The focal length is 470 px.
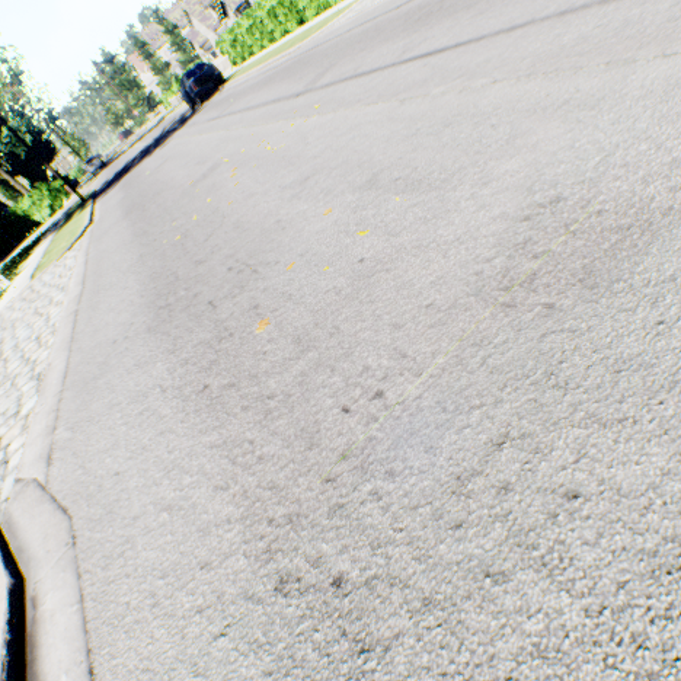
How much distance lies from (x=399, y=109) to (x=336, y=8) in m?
15.8

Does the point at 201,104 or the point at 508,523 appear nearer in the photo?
the point at 508,523

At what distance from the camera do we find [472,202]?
2624 millimetres

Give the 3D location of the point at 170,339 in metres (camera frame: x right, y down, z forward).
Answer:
(-1.39, 0.00, 3.87)

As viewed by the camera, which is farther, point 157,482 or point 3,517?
point 3,517

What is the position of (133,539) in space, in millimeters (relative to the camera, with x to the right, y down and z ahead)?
(-1032, 992, 2343)

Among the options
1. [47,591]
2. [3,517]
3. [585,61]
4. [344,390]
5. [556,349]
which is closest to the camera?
[556,349]

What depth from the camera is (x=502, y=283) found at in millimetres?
2033

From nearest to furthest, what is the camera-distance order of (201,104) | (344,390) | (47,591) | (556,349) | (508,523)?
(508,523), (556,349), (344,390), (47,591), (201,104)

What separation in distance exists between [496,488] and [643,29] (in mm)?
3099

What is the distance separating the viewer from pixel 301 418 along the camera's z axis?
2.22m

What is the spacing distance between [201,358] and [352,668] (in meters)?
2.35

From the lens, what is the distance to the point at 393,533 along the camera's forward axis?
1511 millimetres

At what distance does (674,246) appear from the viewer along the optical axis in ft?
5.38

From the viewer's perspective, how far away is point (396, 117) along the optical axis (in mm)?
4463

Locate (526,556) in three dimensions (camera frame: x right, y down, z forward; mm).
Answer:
(498, 580, 1233)

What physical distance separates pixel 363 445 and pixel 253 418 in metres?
0.79

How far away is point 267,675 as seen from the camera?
143 centimetres

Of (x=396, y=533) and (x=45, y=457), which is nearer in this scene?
(x=396, y=533)

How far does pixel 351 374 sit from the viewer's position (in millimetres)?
2221

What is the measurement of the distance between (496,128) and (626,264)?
1.76 meters

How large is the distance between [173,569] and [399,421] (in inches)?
46.7

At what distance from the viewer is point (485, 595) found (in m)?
1.23
